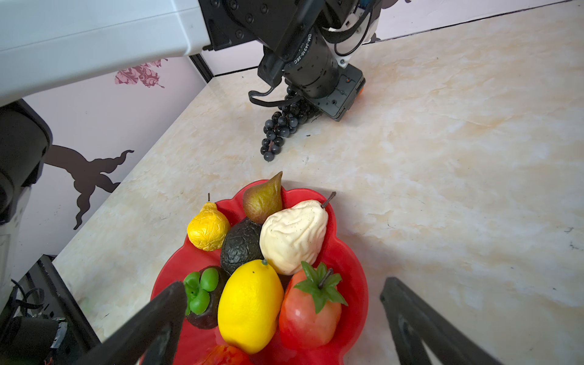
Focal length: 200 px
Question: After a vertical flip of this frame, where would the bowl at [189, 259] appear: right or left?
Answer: left

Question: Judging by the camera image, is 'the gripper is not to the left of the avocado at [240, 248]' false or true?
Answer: true

